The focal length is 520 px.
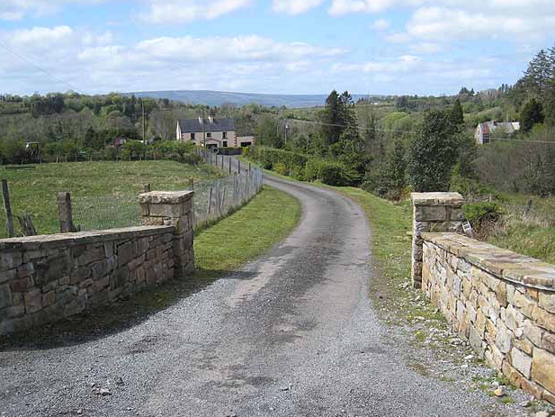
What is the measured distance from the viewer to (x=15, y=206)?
2431cm

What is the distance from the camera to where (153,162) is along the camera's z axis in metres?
57.3

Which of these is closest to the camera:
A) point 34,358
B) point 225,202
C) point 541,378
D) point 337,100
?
point 541,378

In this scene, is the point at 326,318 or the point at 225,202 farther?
the point at 225,202

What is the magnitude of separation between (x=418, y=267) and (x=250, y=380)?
4894 millimetres

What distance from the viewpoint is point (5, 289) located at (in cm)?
529

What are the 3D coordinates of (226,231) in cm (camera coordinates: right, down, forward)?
(-157, 69, 1602)

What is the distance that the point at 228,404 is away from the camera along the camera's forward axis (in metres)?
4.08

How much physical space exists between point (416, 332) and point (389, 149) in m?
44.4

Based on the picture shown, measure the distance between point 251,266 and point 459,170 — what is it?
1443 inches

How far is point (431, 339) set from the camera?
19.1 feet

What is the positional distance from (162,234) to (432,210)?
174 inches

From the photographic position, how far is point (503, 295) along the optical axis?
452 cm

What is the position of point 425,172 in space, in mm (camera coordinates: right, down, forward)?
(11006, -2685, 38956)

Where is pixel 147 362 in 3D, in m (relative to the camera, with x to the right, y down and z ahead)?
(-1.24, 1.47, 5.00)

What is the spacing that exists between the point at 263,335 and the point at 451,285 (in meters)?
2.39

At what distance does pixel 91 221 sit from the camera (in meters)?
14.1

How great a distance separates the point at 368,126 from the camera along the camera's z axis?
69.1 m

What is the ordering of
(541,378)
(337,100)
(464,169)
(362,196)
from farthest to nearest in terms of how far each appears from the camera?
(337,100) → (464,169) → (362,196) → (541,378)

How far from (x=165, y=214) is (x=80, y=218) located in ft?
23.6

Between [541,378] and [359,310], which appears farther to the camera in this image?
[359,310]

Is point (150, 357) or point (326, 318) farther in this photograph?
point (326, 318)

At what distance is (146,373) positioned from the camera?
4.73 meters
